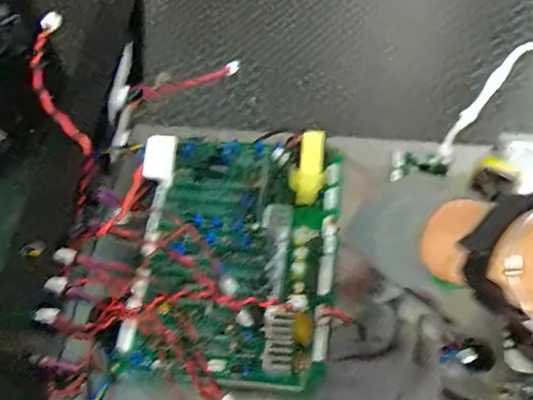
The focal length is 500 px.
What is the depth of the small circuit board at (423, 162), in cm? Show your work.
Edges: (390, 165), (451, 162)
Physical size ≈ 5.8 cm
Size in the image = sqrt((451 - 390)^2 + (165 - 162)^2) = 61 px
Depth = focal length * physical size / size in the image = 500 * 5.8 / 61 = 47.5 cm
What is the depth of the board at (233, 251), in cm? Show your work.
Edges: (228, 141), (228, 387)
Physical size ≈ 21.3 cm
Size in the image = 387 - 141 = 246 px
Depth = focal length * physical size / size in the image = 500 * 21.3 / 246 = 43.3 cm
